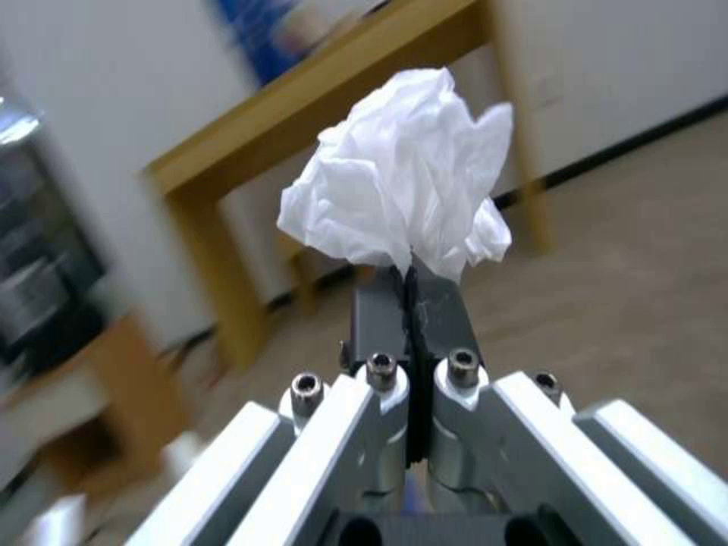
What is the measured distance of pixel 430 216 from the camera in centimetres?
13.1

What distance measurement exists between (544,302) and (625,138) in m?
0.799

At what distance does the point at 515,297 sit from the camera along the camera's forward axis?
115.0cm

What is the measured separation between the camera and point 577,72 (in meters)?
1.425

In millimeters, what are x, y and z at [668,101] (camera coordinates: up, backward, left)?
(491, -1397, -1150)

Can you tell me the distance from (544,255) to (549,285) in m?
0.147

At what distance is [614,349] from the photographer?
85.4 cm

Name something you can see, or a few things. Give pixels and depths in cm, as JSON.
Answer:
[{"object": "wad", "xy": [403, 174], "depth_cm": 12.9}]

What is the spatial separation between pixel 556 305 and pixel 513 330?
13.2cm

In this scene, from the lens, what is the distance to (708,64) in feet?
4.387

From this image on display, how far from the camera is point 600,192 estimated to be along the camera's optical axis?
1373 millimetres

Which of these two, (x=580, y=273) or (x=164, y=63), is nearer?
(x=580, y=273)

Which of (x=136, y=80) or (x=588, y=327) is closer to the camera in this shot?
(x=588, y=327)

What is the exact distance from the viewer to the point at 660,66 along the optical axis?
136.5 centimetres

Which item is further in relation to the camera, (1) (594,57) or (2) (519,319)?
(1) (594,57)

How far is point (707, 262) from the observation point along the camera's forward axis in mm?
917

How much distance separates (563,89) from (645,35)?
11.16 inches

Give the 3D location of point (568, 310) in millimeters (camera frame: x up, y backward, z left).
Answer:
(-74, -1011, -557)
